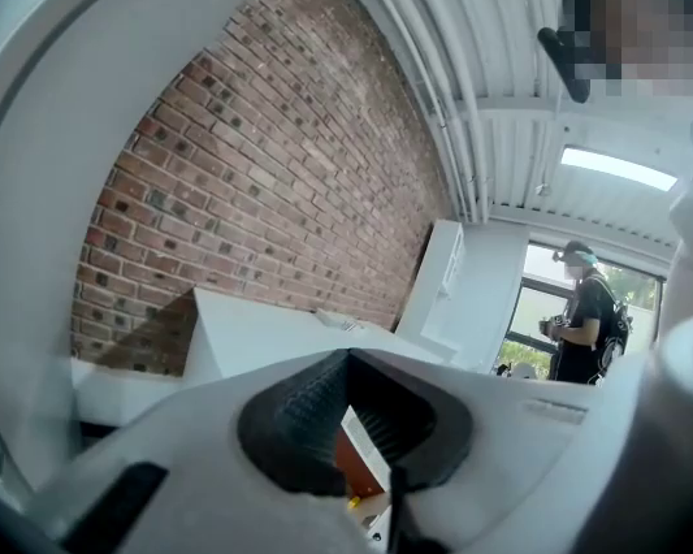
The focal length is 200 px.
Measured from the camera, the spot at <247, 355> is 41.0 centimeters away.
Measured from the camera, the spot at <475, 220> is 252.5 centimeters away.
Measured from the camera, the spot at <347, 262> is 114.5 centimeters away.
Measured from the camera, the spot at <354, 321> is 102.7 centimeters away.
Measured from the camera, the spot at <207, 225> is 55.9 centimeters away.
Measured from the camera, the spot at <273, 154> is 63.5 centimeters away.
